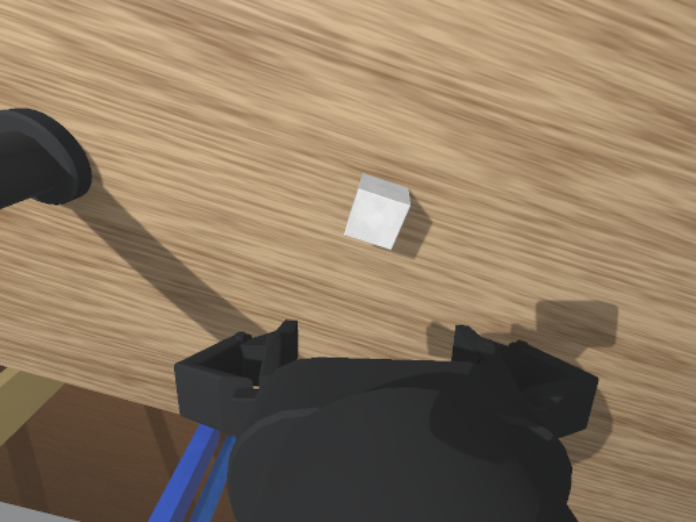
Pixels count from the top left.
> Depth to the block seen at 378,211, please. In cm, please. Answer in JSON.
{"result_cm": 26.0}
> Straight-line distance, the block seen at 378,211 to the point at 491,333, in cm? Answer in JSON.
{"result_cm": 22.5}
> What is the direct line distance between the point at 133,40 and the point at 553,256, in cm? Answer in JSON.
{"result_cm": 42.0}
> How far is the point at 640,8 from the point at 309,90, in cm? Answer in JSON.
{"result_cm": 23.4}
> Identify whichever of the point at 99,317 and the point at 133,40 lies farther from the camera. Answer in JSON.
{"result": "point at 99,317"}
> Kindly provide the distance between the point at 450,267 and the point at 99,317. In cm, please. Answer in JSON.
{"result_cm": 47.6}
